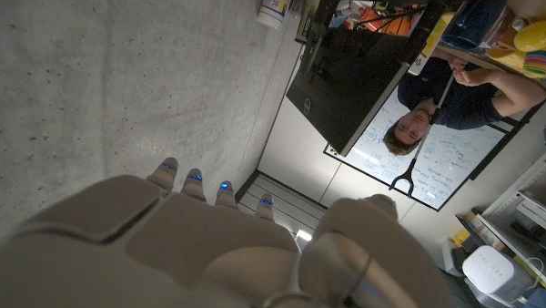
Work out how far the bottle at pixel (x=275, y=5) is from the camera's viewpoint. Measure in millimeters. approximately 800 millimetres
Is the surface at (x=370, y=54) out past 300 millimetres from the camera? yes
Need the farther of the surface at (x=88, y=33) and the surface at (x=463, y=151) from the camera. the surface at (x=463, y=151)
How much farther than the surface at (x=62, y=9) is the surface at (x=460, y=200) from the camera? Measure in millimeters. approximately 1733 millimetres
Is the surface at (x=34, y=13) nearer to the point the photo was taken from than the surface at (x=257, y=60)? yes
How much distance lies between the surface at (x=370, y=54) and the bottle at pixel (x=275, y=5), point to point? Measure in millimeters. approximately 411 millimetres
